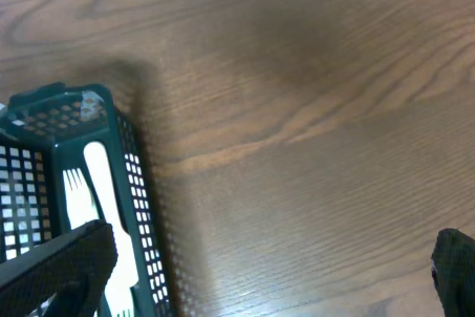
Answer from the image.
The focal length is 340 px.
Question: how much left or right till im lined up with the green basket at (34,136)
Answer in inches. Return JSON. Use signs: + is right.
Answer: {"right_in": -9.9}

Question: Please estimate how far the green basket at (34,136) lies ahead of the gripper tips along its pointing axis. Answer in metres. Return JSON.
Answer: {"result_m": 0.245}

